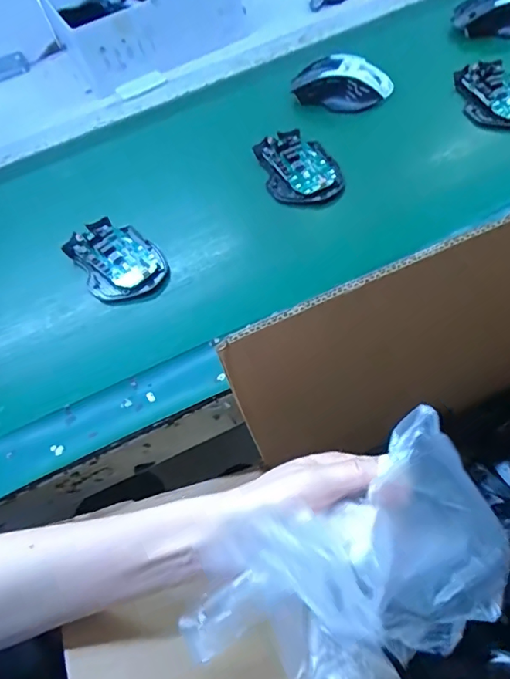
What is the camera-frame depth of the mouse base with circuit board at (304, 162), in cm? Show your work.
Opposite edges: (292, 129), (320, 205)
True size across the view ~ 8.2 cm
Apparent size = sqrt((320 - 292)**2 + (205 - 129)**2) = 81 px
Focal length ~ 490 px
Depth = focal length * true size / apparent size = 490 * 8.2 / 81 = 49.6 cm
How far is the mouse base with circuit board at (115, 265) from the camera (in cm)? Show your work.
Opposite edges: (92, 223), (143, 298)
True size across the view ~ 8.7 cm
Apparent size = sqrt((143 - 92)**2 + (298 - 223)**2) = 91 px
Depth = focal length * true size / apparent size = 490 * 8.7 / 91 = 46.8 cm
